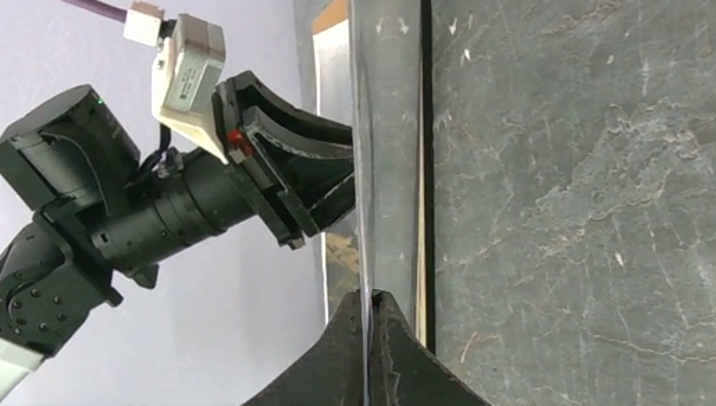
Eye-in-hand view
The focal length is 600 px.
Operator: How far does pixel [250, 111] lie from the point of view of this shot? Give it in millimetres. Digits only.
Robot: 357
Operator: Determine whether pixel [616, 146] is positioned at a distance of less than 380 millimetres from the camera.
Robot: Yep
Operator: the depth at pixel [353, 331]? Give it in millimetres. Digits only.
Robot: 111
Operator: What's the camera-distance offset of pixel [141, 75] beyond pixel [704, 93]? Give it in millimetres. Digits only.
Robot: 674
Operator: For my depth test, please say which of pixel [506, 231] and pixel [25, 56] is the farther object.
Robot: pixel [25, 56]
Operator: If you measured straight from pixel [506, 231] to pixel [141, 75] with a ruler, what would you get? Give it in millimetres. Digits only.
Robot: 694
